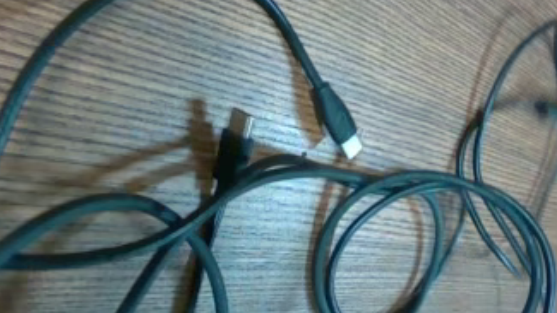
How much more depth does the surface at 348,259 have than the surface at 252,216?
=> Roughly 1.5 inches
Depth of the surface at 35,271 from the viewer?
=> Roughly 5.6 inches
Taking the surface at 5,40 as the reference, how far behind it is the surface at 288,274 in depth?
=> Roughly 3.0 inches
Distance of the surface at 456,124 from the lens?
=> Roughly 10.2 inches
Roughly how far is the surface at 456,124 from the surface at 252,216 in the actual scene?
=> Roughly 4.8 inches
Let me check the distance from the surface at 288,274 to the surface at 348,259.
=> Roughly 1.3 inches
Please estimate how far the surface at 31,305 lies from the surface at 35,271.
=> Roughly 0.4 inches
